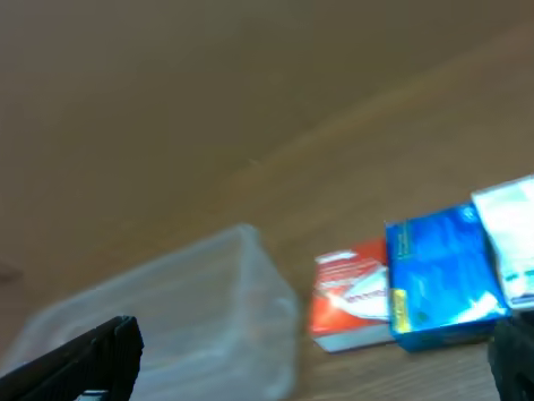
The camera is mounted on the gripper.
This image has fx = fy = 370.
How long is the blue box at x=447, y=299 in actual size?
10.7 cm.
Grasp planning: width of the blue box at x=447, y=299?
7.5 cm.
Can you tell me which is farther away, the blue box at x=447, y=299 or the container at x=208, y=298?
The container.
